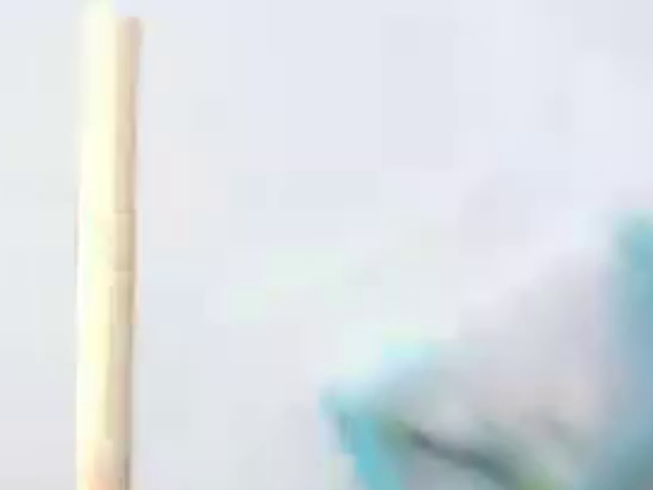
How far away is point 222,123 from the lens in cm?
56.5

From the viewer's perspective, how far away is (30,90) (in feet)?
1.653

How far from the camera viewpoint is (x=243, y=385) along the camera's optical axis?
0.588 m

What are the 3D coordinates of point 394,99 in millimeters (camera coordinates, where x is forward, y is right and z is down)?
(619, 36, -79)

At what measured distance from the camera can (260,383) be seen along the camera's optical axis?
0.594 m

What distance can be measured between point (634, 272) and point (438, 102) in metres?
0.171

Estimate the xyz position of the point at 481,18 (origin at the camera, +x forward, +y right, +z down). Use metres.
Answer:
(0.641, 0.084, -0.125)

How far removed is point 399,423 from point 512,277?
0.371 ft

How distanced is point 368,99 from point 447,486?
237mm

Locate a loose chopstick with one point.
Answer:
[109, 270]

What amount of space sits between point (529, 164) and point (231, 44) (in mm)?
207

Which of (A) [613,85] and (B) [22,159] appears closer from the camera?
(B) [22,159]

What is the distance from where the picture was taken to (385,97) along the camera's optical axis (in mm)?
616

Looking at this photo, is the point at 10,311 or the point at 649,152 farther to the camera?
the point at 649,152

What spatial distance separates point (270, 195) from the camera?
58.5 cm

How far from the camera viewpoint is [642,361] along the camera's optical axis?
0.701 metres

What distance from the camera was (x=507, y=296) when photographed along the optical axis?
26.55 inches
